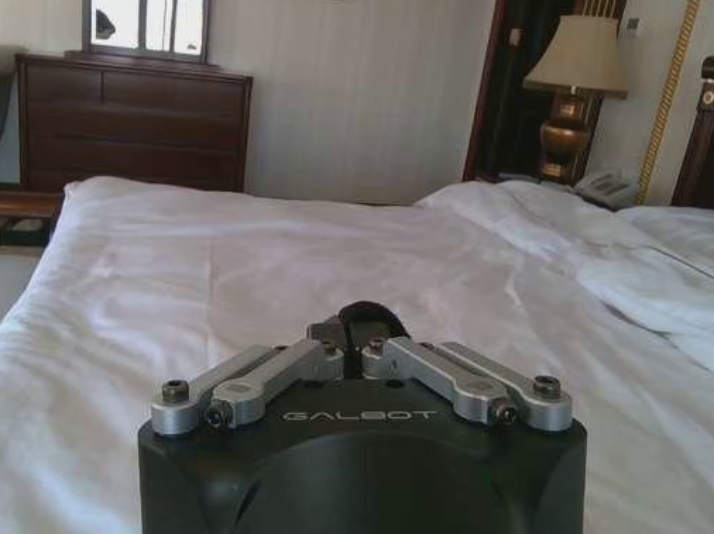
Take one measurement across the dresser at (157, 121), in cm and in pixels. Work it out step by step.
Real size ≈ 114.1 cm
Edge pixels: (20, 121), (247, 121)
Apparent size = 247 - 20 = 227 px
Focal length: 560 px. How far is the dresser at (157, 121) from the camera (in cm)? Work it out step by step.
Distance = focal length × real size / apparent size = 560 × 114.1 / 227 = 281.5 cm
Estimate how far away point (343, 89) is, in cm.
354.7
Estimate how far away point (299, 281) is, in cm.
101.7
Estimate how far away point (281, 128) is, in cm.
353.9
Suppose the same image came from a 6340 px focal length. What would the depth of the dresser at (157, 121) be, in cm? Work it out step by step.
Distance = focal length × real size / apparent size = 6340 × 114.1 / 227 = 3186.8 cm
